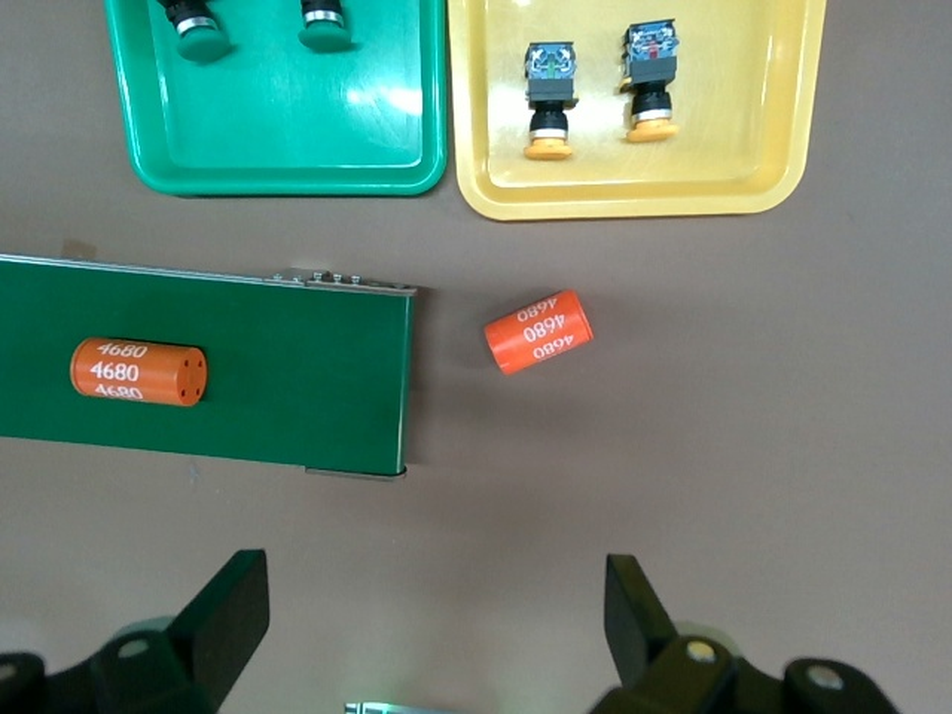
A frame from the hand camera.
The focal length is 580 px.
Prompt: Is the green tray at (278, 118) positioned to the left or right of the gripper in this frame?
Response: left

Prompt: Camera distance of the green tray at (278, 118)?
Response: 46.2cm

